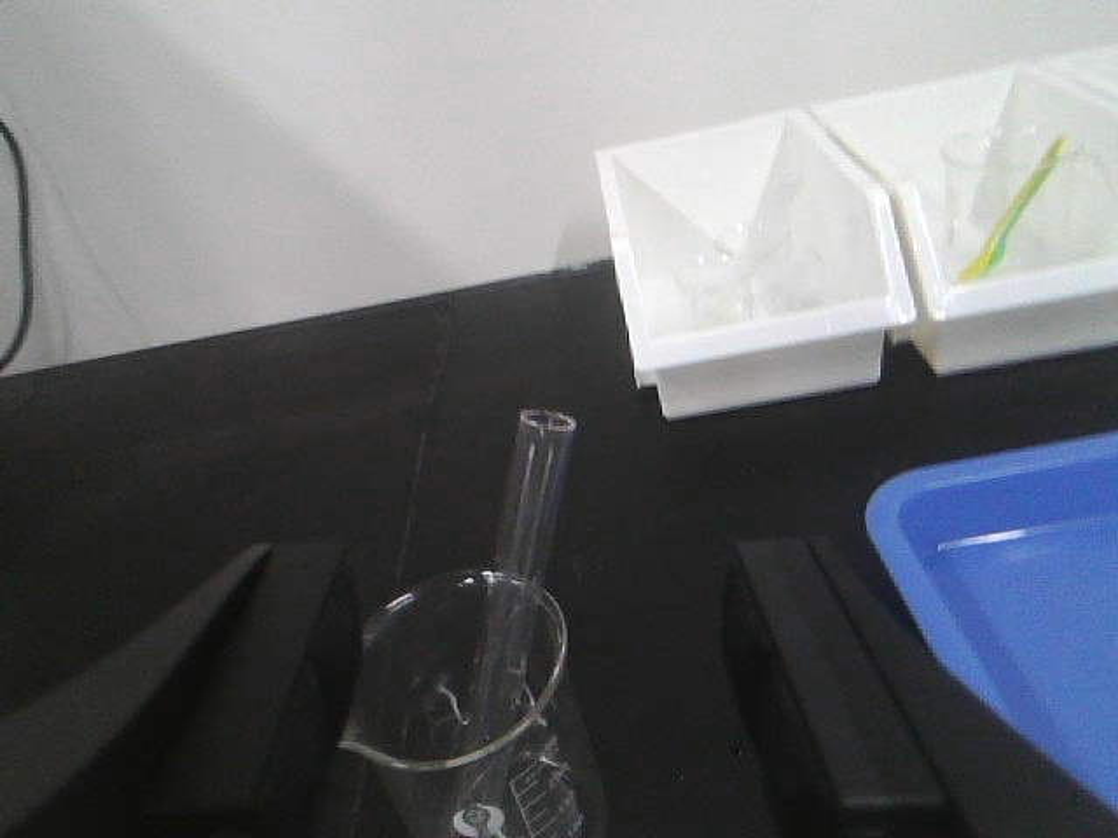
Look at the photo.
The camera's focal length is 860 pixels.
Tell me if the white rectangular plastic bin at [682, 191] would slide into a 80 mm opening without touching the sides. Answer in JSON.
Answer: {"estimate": false}
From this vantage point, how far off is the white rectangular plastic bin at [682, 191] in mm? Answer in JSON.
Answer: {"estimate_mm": 662}
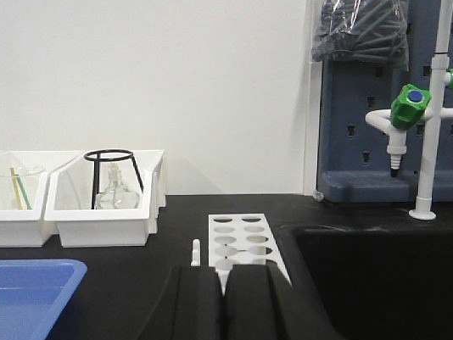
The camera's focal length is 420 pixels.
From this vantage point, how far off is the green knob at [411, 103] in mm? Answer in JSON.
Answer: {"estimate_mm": 517}
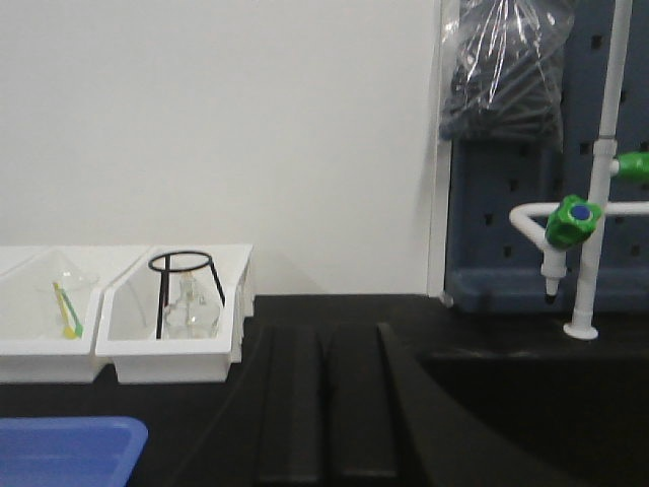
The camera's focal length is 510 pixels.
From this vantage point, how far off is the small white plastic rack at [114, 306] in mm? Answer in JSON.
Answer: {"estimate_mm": 599}
